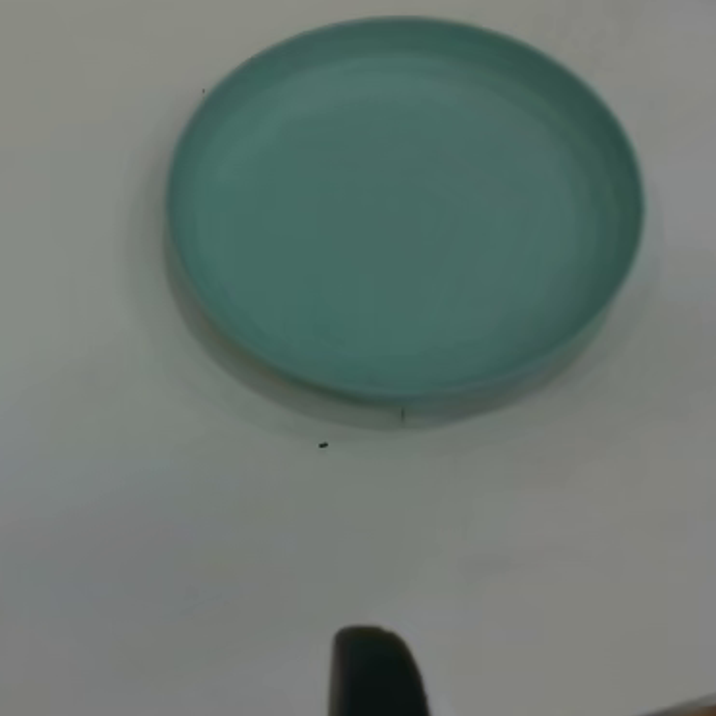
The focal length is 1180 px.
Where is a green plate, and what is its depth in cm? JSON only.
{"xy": [402, 207], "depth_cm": 52.3}
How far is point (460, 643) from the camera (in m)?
0.436
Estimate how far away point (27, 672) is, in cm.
44.6
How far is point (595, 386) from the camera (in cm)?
47.8
